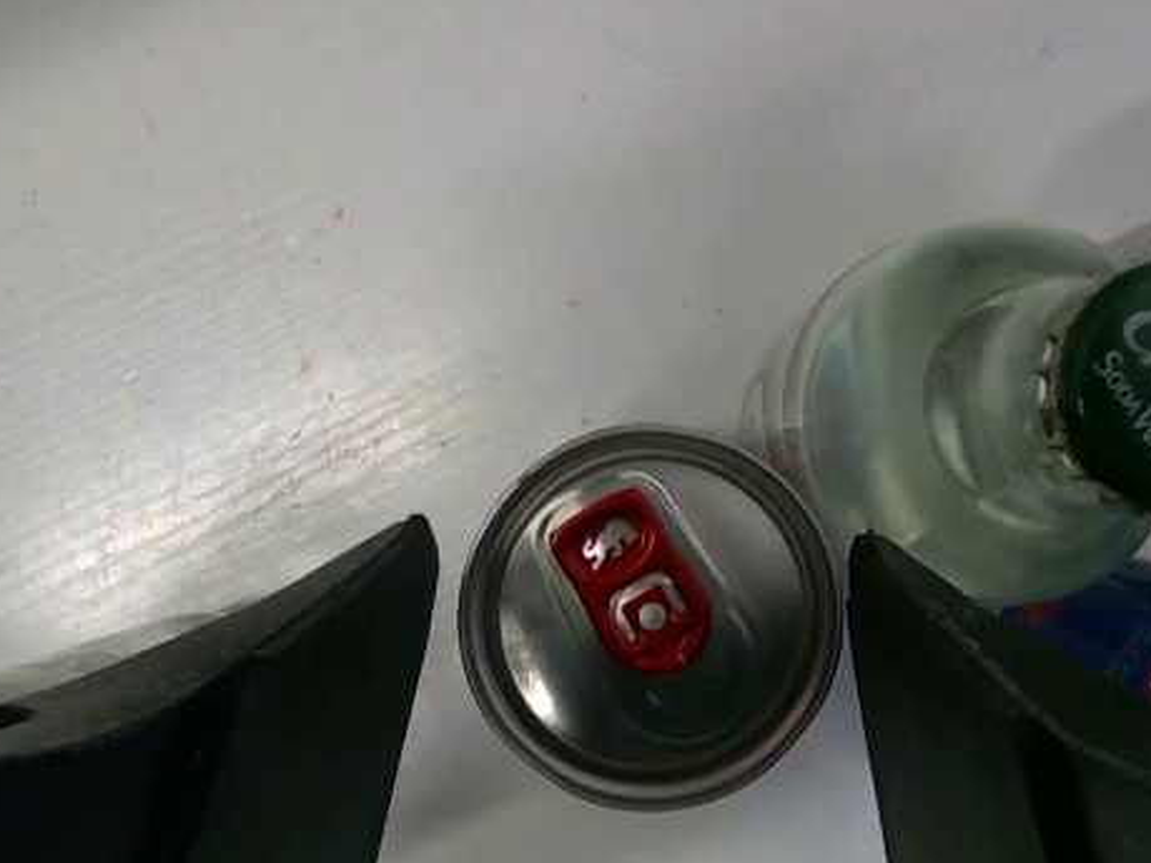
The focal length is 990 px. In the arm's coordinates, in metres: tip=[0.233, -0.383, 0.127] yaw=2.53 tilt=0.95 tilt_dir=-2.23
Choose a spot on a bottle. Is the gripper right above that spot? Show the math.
Bottle: pixel (1134, 392)
Spot straight below the gripper: (639, 551)
Gap right in the image: about 0.046 m
Gap up in the image: about 0.019 m
Image right, in the arm's axes = (cos(yaw), sin(yaw)) = (cos(2.53), sin(2.53)) = (-0.819, 0.574)
Image up, in the arm's axes = (-sin(yaw), cos(yaw)) = (-0.574, -0.819)
Move = gap right * image right + gap up * image up = 0.046 * (-0.819, 0.574) + 0.019 * (-0.574, -0.819) = (-0.049, 0.011) m
New position = tip + move = (0.233, -0.383) + (-0.049, 0.011) = (0.184, -0.372) m
Distance to move = sqrt((-0.049)^2 + 0.011^2) = 0.050 m
Lined up (within 0.02 m)? 0.050 >= 0.02, so no
